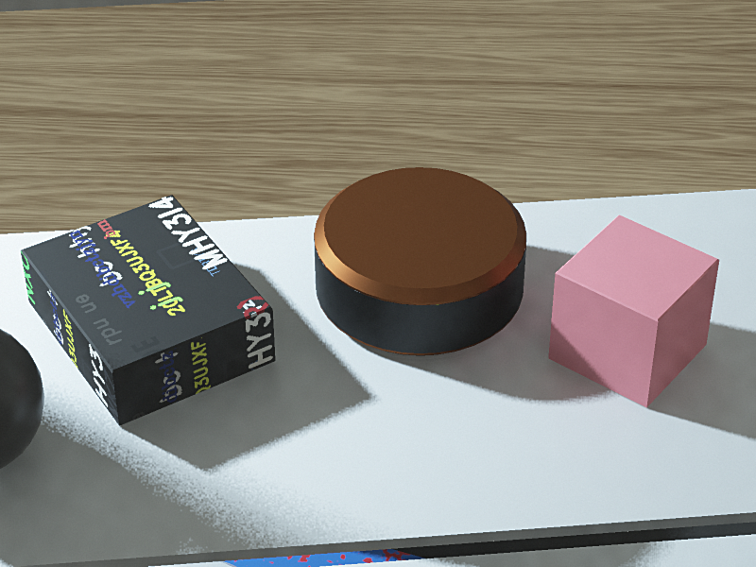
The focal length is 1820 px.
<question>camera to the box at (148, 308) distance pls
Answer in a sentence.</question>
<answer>Looking through the camera, the box at (148, 308) is about 69.5 cm away.</answer>
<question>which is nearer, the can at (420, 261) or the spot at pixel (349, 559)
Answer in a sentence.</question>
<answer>In the comparison between the can at (420, 261) and the spot at pixel (349, 559), the closer to the camera is the can at (420, 261).</answer>
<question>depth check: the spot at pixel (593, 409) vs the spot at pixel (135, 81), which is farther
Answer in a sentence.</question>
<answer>Between the spot at pixel (593, 409) and the spot at pixel (135, 81), the one lying at greater depth is the spot at pixel (135, 81).</answer>
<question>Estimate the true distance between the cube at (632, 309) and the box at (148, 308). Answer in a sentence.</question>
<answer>A straight line from the cube at (632, 309) to the box at (148, 308) would be 18.3 cm long.</answer>
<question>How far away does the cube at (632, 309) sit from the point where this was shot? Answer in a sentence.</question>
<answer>The estimated depth of the cube at (632, 309) from the camera is 67.0 cm.</answer>
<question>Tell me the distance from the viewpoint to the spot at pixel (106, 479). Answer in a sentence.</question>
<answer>The spot at pixel (106, 479) appears at a camera distance of 66.7 cm.</answer>
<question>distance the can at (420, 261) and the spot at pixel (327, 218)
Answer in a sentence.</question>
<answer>A straight line from the can at (420, 261) to the spot at pixel (327, 218) would be 4.5 cm long.</answer>
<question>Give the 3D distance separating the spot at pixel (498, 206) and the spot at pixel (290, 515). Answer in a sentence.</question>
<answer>As the crow flies, the spot at pixel (498, 206) to the spot at pixel (290, 515) is 16.1 cm.</answer>
